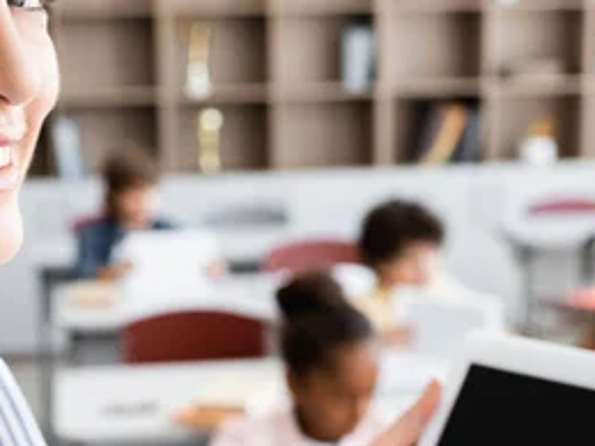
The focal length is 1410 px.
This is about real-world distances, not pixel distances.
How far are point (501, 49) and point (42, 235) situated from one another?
2.54m

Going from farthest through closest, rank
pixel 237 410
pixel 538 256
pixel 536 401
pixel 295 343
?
1. pixel 538 256
2. pixel 237 410
3. pixel 295 343
4. pixel 536 401

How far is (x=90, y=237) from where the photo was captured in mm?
5475

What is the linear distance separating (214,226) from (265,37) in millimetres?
1078

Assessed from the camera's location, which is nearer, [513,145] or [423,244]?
[423,244]

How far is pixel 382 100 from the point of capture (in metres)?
6.98

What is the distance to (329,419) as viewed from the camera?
8.53 feet

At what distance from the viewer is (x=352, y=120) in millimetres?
7241

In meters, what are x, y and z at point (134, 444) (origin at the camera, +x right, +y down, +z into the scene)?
(-0.38, 0.51, 3.23)

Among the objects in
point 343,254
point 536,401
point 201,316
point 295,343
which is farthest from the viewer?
point 343,254

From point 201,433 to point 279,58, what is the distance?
4.04 meters

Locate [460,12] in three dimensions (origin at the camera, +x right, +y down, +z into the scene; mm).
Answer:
(826, -1063, 7278)

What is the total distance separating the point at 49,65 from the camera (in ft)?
2.49

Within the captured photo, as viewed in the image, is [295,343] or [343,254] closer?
[295,343]

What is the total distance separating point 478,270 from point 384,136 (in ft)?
2.73

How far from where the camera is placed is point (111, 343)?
181 inches

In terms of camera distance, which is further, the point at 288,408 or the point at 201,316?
the point at 201,316

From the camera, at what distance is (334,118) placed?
7223mm

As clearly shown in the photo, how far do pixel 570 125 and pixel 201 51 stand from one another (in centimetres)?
195

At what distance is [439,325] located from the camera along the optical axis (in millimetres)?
3784

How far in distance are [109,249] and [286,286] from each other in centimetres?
213

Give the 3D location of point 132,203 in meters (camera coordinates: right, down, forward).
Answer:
(-0.63, -0.07, 5.41)

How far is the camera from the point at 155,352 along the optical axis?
4.00 m
